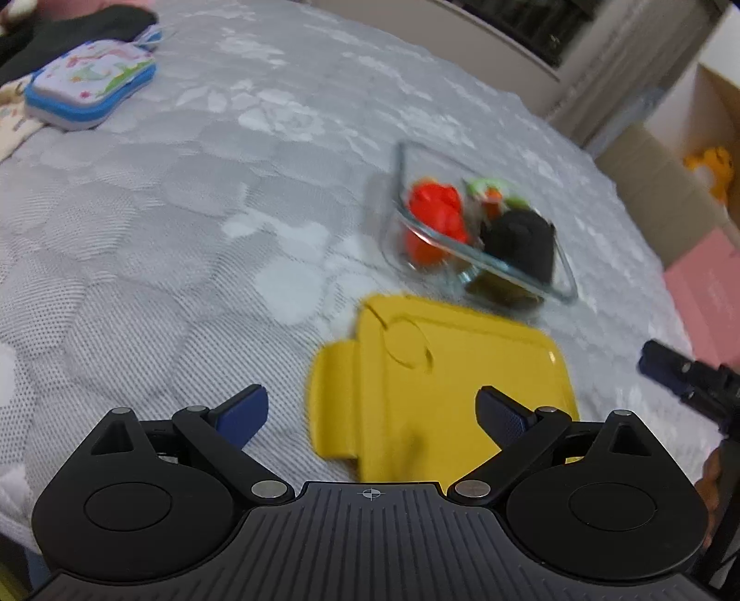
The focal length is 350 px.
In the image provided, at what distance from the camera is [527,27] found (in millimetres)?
1457

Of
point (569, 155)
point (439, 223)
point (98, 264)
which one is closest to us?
point (98, 264)

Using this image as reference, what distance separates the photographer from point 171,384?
148 mm

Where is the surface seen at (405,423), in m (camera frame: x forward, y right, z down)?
(0.182, 0.019, 0.065)

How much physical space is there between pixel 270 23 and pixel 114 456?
0.848 m

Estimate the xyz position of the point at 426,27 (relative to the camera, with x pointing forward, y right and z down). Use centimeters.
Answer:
(151.6, 32.2, -160.6)

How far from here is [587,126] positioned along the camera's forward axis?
1696mm

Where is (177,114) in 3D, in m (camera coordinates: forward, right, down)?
(0.265, -0.190, -0.187)

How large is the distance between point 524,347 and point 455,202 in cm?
13.5

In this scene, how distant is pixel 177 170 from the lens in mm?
228

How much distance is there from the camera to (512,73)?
165.7 cm

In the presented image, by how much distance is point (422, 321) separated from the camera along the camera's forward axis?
226 mm

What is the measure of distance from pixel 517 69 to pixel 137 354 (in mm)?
2332

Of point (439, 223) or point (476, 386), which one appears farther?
point (439, 223)

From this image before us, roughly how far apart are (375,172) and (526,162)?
0.447 metres

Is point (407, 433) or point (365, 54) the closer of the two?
point (407, 433)

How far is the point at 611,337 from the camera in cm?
37.8

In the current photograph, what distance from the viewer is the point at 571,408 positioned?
0.797 feet

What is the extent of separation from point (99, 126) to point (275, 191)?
202mm

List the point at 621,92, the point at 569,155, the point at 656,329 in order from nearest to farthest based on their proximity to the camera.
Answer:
the point at 656,329 < the point at 569,155 < the point at 621,92

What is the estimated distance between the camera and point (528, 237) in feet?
0.852

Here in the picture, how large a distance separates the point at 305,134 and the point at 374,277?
0.608 ft

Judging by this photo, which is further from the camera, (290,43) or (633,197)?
(633,197)
